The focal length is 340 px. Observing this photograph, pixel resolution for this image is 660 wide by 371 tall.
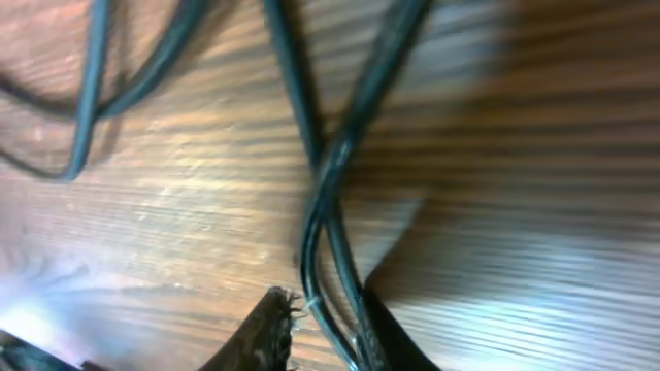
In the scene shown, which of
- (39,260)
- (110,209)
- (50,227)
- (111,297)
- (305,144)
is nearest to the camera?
(305,144)

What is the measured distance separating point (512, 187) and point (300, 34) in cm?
4.8

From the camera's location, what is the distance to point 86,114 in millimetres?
102

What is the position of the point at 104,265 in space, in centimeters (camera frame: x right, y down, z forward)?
(-11.8, 4.3, 17.5)

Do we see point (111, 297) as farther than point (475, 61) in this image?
Yes

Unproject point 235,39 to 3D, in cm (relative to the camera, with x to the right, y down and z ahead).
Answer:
(-1.8, -2.9, 6.7)

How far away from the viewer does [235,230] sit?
0.347 feet

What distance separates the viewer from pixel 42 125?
0.119m

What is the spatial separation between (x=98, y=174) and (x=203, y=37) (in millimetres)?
83

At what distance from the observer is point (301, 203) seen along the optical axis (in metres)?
0.087

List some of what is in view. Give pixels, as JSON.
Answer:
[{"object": "held cable", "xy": [328, 223]}]

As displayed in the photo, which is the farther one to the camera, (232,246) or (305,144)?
(232,246)

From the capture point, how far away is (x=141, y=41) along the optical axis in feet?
0.255

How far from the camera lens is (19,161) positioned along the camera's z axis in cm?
14.5

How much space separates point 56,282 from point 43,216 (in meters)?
0.099

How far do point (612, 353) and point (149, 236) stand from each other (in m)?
0.148

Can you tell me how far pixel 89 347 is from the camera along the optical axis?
33.1 centimetres

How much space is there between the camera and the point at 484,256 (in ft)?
0.237
